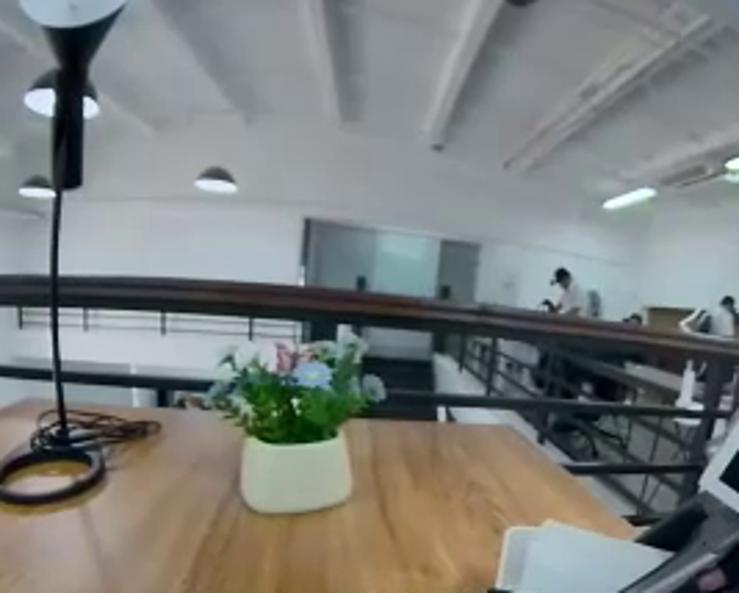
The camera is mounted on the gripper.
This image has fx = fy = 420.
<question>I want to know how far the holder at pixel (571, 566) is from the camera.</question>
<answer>~0.21m</answer>
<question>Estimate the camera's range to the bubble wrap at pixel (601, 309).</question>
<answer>no bubble wrap in this image</answer>
